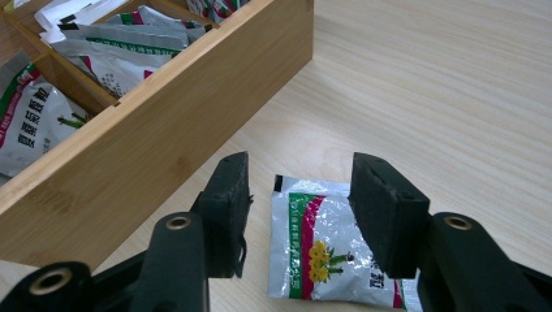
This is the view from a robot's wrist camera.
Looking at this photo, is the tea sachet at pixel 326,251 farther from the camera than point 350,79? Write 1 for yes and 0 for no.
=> 0
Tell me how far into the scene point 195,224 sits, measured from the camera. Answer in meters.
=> 0.068 m.
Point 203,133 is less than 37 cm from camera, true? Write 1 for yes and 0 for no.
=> 1
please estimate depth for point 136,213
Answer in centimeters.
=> 17.2 cm.
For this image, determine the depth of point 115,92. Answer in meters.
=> 0.179 m.
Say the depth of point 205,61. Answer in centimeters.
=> 15.3 cm.
